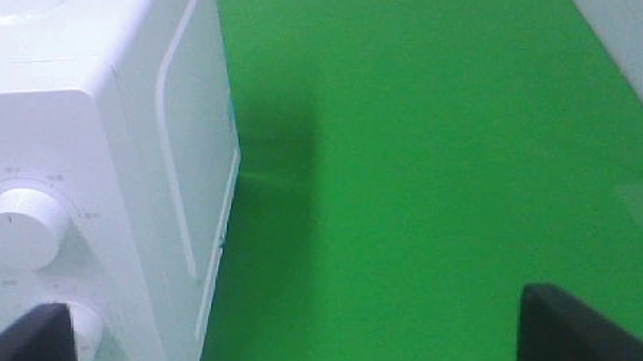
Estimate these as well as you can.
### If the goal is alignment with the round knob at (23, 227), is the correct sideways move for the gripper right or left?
left

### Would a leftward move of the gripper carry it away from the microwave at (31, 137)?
nope

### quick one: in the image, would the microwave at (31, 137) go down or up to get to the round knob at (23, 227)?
down

